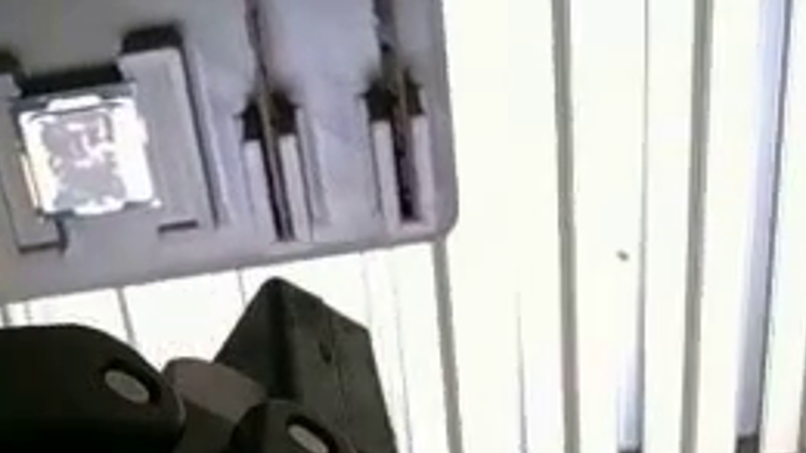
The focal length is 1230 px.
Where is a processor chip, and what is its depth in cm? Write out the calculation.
Location: (85, 141)
Endpoints: (23, 164), (146, 145)
Size in the image = sqrt((146 - 23)**2 + (164 - 145)**2) = 124 px
True size ~ 3.6 cm
Distance from the camera = focal length * true size / size in the image = 1230 * 3.6 / 124 = 35.7 cm
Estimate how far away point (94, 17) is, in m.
0.34
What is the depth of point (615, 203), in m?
0.37
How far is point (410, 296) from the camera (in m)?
0.39
